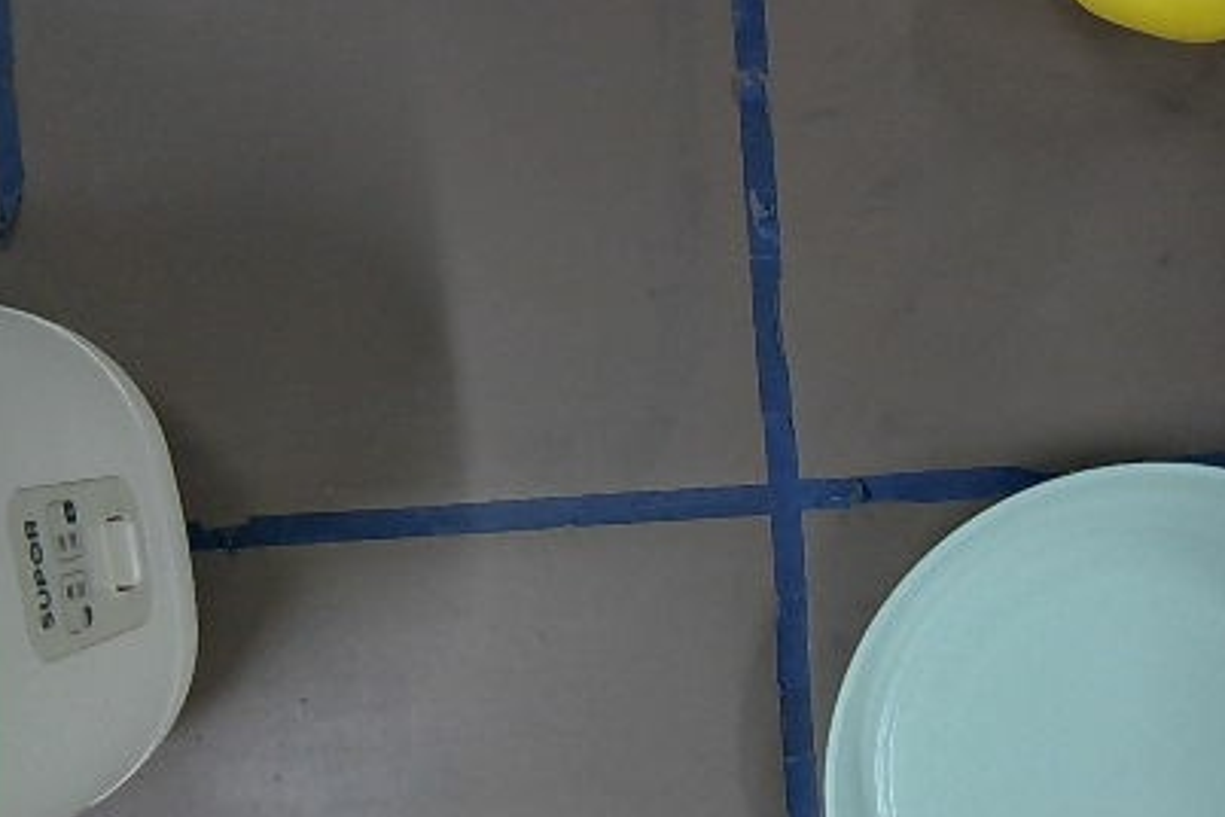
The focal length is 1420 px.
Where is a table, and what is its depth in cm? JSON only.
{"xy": [1132, 242], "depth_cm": 45.0}
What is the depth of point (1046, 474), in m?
0.456
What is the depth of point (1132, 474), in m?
0.431
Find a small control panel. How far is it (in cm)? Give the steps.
Position in the image: (74, 571)
Endpoints: (69, 486), (92, 646)
Size in the image = sqrt((92 - 69)^2 + (646 - 486)^2) = 162 px
Real size: about 4.2 cm
Distance = focal length * real size / size in the image = 1420 * 4.2 / 162 = 36.8 cm
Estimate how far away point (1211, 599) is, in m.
0.448
